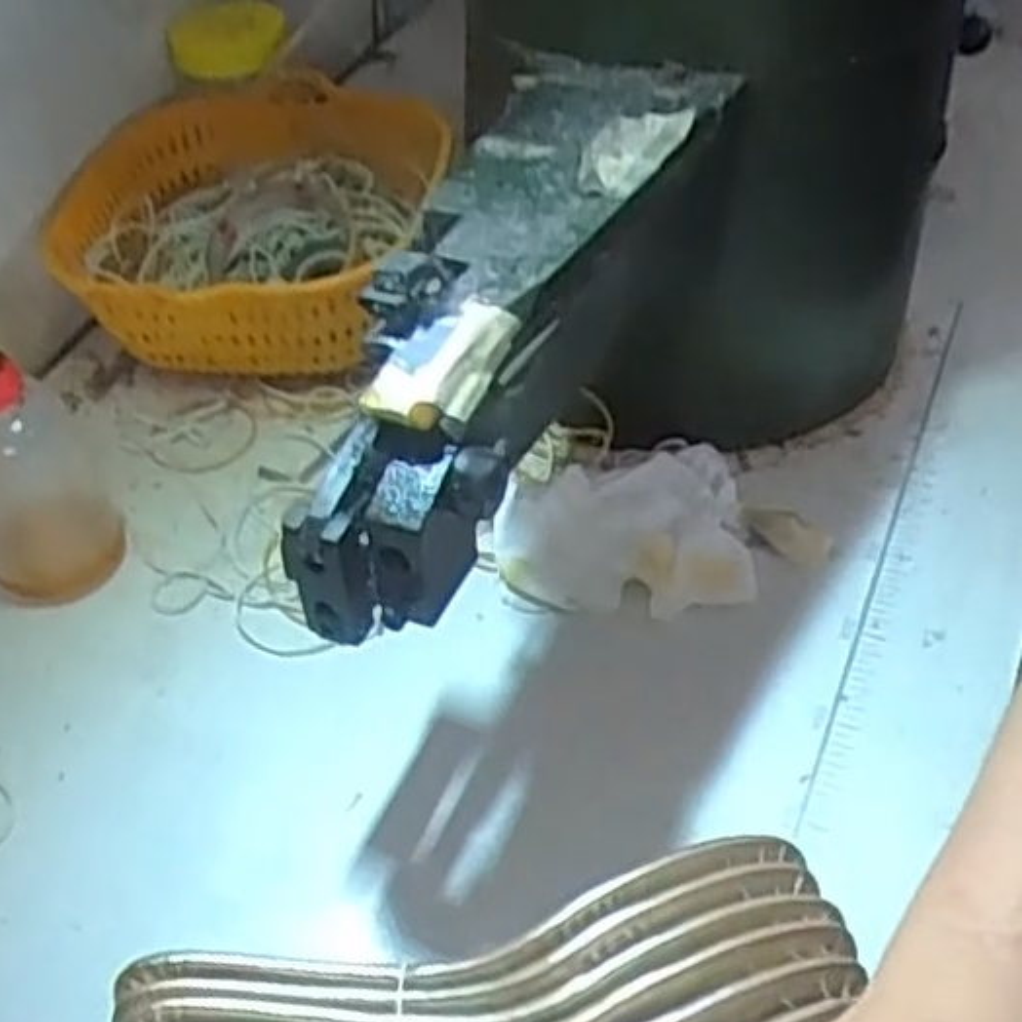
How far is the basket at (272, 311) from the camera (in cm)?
68.5
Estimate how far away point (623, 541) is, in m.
0.55
